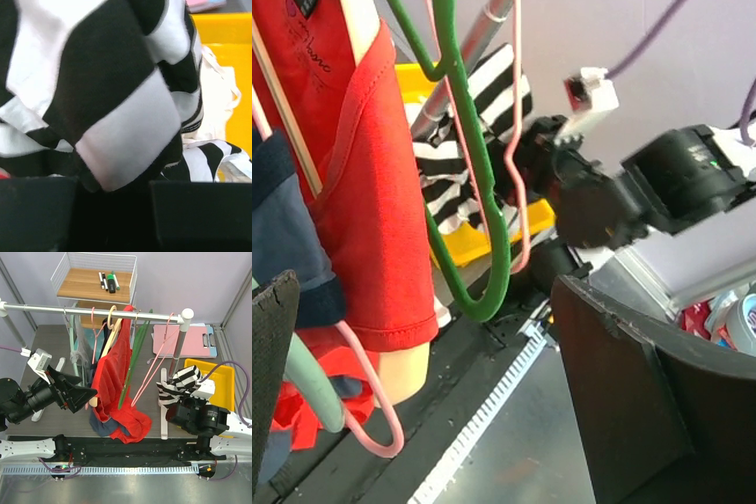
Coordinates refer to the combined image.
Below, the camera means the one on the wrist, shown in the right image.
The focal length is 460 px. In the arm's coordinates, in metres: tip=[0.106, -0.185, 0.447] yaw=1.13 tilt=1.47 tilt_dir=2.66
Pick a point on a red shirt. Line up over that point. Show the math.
Red shirt: at (380, 180)
Where the gripper would land: (390, 322)
Offset right in the image ≈ -0.018 m
Offset up in the image ≈ 0.040 m
Image right, in the arm's axes = (cos(yaw), sin(yaw)) = (cos(1.13), sin(1.13)) = (0.427, 0.904)
Image up, in the arm's axes = (-sin(yaw), cos(yaw)) = (-0.904, 0.427)
Move = offset right × image right + offset up × image up = -0.018 × (0.427, 0.904) + 0.040 × (-0.904, 0.427) = (-0.044, 0.001) m
Target = tip + move = (0.106, -0.185) + (-0.044, 0.001) = (0.062, -0.184) m
Length of the move = √((-0.044)² + 0.001²) = 0.044 m
Already lined up (within 0.02 m)? 0.044 ≥ 0.02, so no
